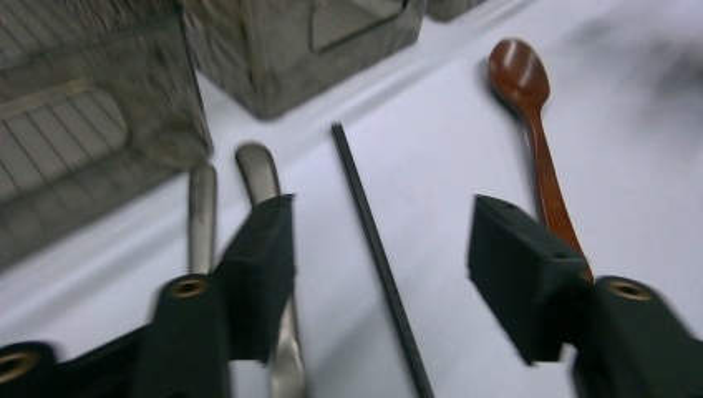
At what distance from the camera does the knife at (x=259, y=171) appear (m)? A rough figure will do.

~0.18 m

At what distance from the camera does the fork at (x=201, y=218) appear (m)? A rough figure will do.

~0.16 m

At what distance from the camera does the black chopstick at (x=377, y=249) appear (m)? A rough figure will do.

~0.17 m

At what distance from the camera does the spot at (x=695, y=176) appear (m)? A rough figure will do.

~0.22 m

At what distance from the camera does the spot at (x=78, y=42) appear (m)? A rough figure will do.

~0.11 m

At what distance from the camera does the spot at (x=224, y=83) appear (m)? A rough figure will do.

~0.21 m

